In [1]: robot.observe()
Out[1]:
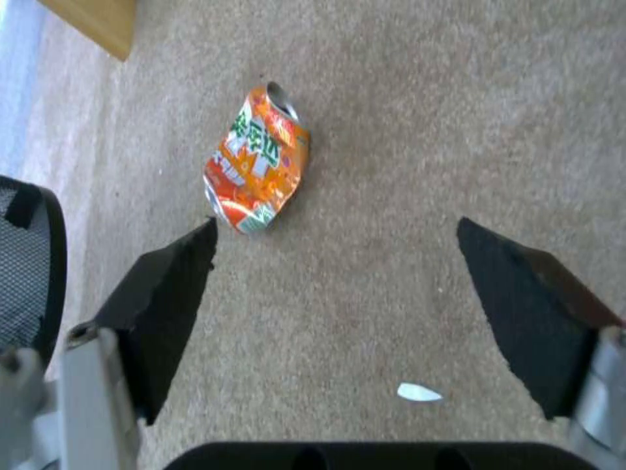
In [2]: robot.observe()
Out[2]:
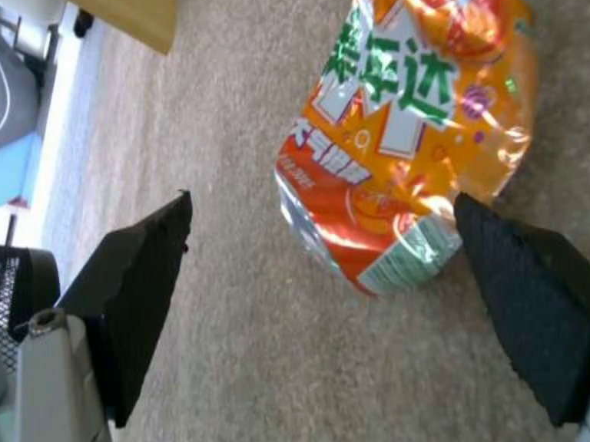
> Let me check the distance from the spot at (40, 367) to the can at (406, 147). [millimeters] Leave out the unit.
127
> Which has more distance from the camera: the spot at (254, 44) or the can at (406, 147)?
spot at (254, 44)
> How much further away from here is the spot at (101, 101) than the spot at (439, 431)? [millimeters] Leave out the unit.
791
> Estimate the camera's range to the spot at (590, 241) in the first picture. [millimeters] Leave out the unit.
185
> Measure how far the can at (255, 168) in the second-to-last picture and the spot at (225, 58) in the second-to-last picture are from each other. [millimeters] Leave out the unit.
174
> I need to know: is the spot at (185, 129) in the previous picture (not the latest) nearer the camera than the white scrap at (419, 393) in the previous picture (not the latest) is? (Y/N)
N
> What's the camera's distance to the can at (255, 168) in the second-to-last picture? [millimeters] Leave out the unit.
303
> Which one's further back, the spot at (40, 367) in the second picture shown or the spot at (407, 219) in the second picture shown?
spot at (407, 219) in the second picture shown
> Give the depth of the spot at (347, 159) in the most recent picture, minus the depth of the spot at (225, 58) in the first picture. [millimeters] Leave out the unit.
-251
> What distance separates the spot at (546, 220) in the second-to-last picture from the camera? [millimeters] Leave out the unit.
199
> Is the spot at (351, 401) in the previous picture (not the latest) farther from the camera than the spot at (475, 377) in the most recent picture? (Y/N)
Y
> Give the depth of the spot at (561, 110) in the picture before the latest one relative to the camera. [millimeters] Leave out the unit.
206
